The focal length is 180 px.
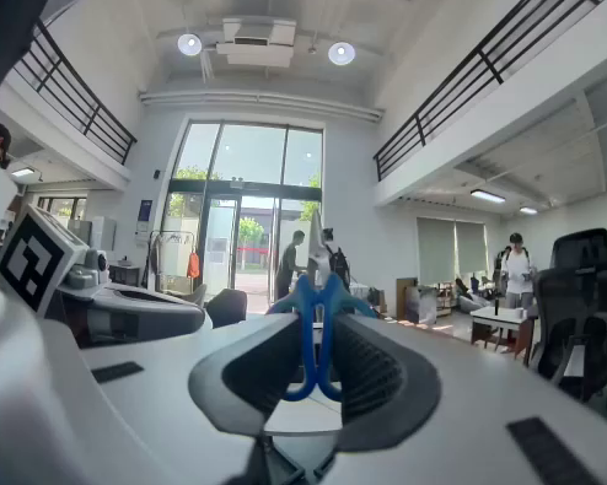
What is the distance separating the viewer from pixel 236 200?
12.497ft

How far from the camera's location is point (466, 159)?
170.4 centimetres

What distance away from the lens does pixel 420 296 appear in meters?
3.408

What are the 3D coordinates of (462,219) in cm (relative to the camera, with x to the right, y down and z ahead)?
(470.6, -58.5, 435.2)

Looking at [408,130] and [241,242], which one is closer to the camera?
[408,130]

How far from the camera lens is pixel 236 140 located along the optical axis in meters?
3.883

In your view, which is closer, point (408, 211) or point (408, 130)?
point (408, 130)

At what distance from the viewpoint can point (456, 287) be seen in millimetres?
4138

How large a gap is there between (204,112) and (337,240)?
4.317m

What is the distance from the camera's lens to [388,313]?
12.566 ft

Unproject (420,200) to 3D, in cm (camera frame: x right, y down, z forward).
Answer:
(293.4, -100.2, 402.5)

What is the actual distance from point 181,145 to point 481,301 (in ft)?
27.626

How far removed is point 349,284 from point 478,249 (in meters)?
5.226

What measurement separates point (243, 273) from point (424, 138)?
166.26 inches

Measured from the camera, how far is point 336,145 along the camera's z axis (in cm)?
395.7

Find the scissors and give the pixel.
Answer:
(316, 329)

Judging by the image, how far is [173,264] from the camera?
3424 mm
